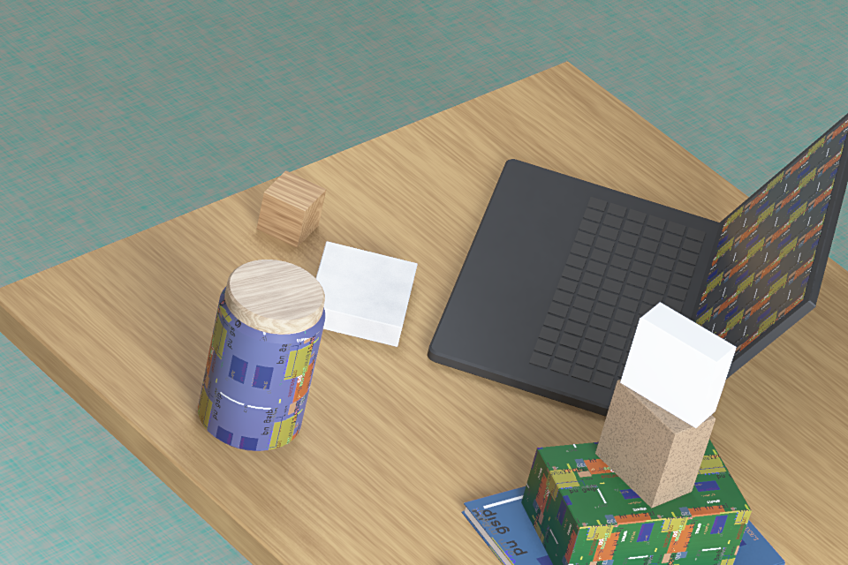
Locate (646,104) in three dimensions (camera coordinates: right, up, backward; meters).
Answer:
(0.292, 0.234, -4.261)

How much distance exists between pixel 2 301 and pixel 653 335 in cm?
57.7

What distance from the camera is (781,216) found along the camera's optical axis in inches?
112.81

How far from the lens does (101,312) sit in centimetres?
275.4

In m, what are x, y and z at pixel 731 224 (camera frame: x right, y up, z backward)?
(0.282, 0.053, -2.973)

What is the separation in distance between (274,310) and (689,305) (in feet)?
1.587

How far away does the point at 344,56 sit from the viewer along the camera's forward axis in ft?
13.818

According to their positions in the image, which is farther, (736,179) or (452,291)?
(736,179)

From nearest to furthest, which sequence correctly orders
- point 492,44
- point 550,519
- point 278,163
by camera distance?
point 550,519, point 278,163, point 492,44

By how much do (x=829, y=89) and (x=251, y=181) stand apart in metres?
0.873

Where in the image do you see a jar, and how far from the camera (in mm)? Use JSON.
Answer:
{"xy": [262, 355], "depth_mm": 2583}

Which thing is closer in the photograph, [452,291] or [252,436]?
[252,436]

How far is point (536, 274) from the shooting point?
2.893 metres

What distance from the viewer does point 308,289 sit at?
2.605 m

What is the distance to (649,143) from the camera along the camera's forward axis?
3.109 meters

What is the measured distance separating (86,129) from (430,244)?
115.4 centimetres

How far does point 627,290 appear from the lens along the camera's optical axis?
2899 millimetres

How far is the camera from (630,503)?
258.2cm
